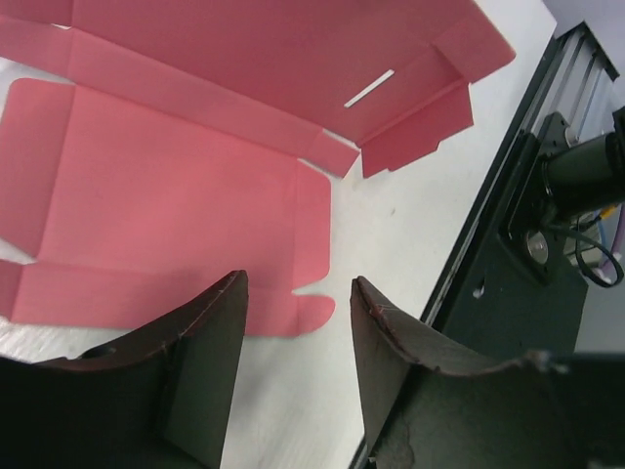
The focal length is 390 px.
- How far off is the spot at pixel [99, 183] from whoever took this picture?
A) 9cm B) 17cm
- B)
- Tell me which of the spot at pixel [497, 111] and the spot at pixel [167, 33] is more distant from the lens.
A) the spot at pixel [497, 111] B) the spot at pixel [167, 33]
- A)
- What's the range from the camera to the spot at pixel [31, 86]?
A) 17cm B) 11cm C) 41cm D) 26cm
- A)
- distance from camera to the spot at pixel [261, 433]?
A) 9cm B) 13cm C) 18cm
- C)
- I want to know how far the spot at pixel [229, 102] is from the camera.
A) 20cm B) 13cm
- A)
